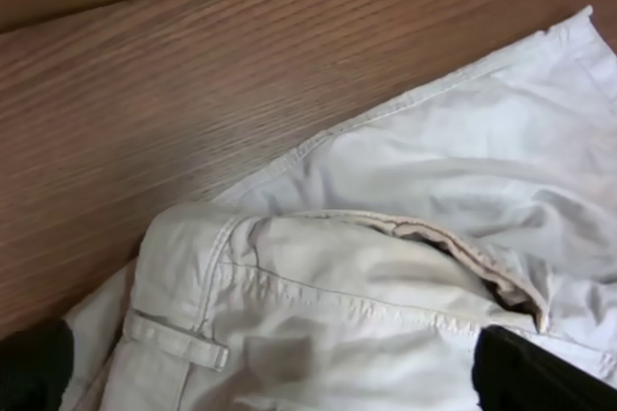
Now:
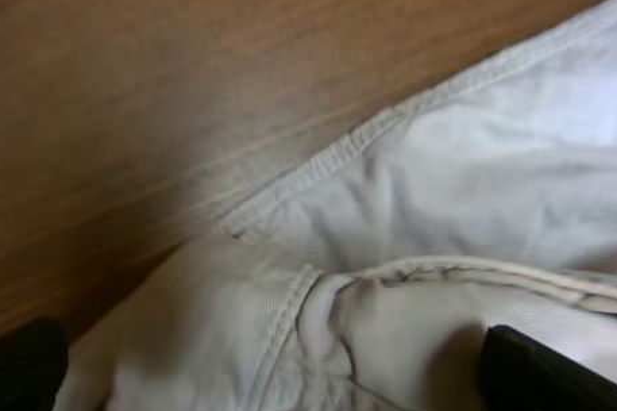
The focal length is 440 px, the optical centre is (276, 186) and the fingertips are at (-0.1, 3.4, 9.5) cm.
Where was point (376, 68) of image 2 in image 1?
[317, 103]
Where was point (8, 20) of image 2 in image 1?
[75, 71]
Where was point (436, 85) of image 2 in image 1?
[357, 115]
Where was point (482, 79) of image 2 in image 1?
[388, 110]
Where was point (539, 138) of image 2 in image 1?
[430, 151]
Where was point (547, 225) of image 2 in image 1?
[435, 210]
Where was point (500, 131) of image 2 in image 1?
[400, 146]
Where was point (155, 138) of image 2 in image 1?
[168, 148]
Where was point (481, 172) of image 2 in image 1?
[386, 173]
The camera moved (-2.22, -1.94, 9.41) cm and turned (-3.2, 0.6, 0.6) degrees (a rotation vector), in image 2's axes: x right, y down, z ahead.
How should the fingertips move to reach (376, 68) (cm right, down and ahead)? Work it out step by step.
Same point in image 1: (317, 103)
Lens distortion: small
With the camera's turn undone = (317, 103) rotated by (3.2, -0.6, -0.6) degrees = (312, 77)
Parallax in x = 312 - 376 = -64 px
Pixels from centre = 312 - 276 = 36 px
Depth = (focal length * move right - pixels from centre * move ahead) / parallax = (440 * (-2.22) - 36 * 9.41) / (-64) = (-976.8 - 338.76) / (-64) = -1315.56 / (-64) = 20.6 cm
Right of the camera = (x - centre x) * depth / focal length = (376 - 276) * 20.6 / 440 = 4.7 cm
Down from the camera = (y - centre y) * depth / focal length = (68 - 186) * 20.6 / 440 = -5.5 cm
Offset = (right, down, depth) - fingertips = (4.7, -5.5, 20.6) - (-0.1, 3.4, 9.5) = (4.8, -8.9, 11.1) cm
Is that point where the fingertips would close? no
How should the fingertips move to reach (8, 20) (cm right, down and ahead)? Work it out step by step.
Same point in image 1: (75, 71)
Lens distortion: small
With the camera's turn undone = (75, 71) rotated by (3.2, -0.6, -0.6) degrees = (65, 46)
Parallax in x = 65 - 8 = 57 px
Pixels from centre = 65 - 276 = -211 px
Depth = (focal length * move right - pixels from centre * move ahead) / parallax = (440 * (-2.22) - (-211) * 9.41) / 57 = (-976.8 - (-1985.51)) / 57 = 1008.71 / 57 = 17.7 cm
Right of the camera: about -10.9 cm
Down from the camera: about -6.8 cm
Offset = (right, down, depth) - fingertips = (-10.9, -6.8, 17.7) - (-0.1, 3.4, 9.5) = (-10.8, -10.2, 8.2) cm
Is that point where the fingertips would close? no
